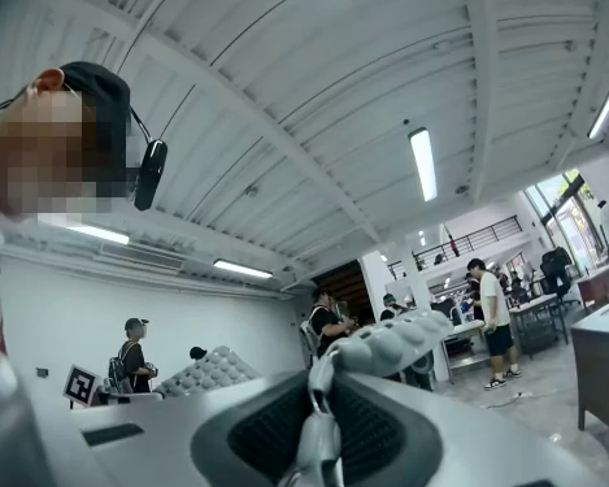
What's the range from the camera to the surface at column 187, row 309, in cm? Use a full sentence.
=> Looking through the camera, the surface at column 187, row 309 is about 373.4 centimetres away.
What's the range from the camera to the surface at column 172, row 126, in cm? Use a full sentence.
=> Looking through the camera, the surface at column 172, row 126 is about 196.9 centimetres away.
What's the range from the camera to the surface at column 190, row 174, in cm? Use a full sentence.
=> Looking through the camera, the surface at column 190, row 174 is about 262.8 centimetres away.
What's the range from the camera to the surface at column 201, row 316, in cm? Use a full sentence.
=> Looking through the camera, the surface at column 201, row 316 is about 386.4 centimetres away.
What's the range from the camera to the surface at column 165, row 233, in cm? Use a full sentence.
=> Looking through the camera, the surface at column 165, row 233 is about 317.0 centimetres away.
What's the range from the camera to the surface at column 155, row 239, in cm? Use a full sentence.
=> Looking through the camera, the surface at column 155, row 239 is about 312.0 centimetres away.
